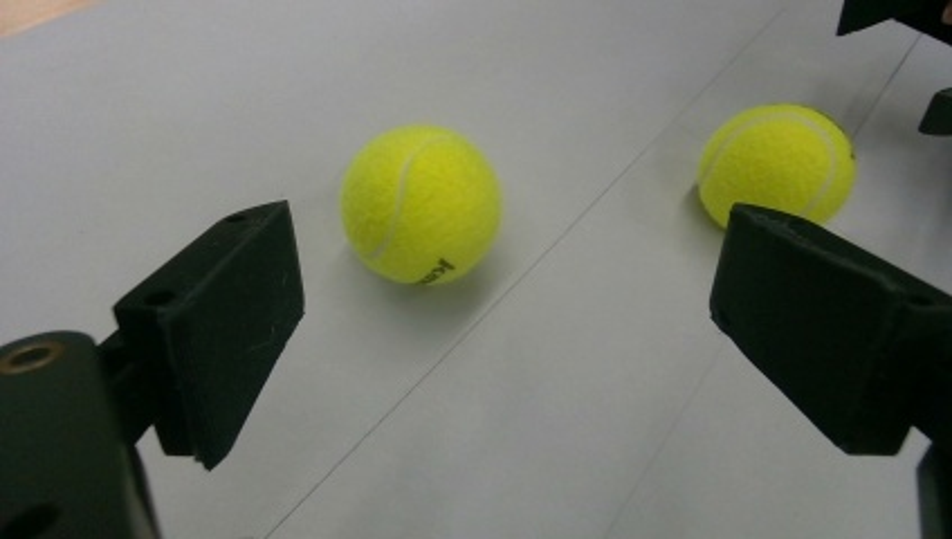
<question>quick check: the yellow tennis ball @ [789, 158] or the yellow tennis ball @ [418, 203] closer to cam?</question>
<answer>yellow tennis ball @ [418, 203]</answer>
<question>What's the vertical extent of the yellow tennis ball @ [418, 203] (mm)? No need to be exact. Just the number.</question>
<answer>64</answer>
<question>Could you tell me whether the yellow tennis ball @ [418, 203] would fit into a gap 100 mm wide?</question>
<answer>yes</answer>
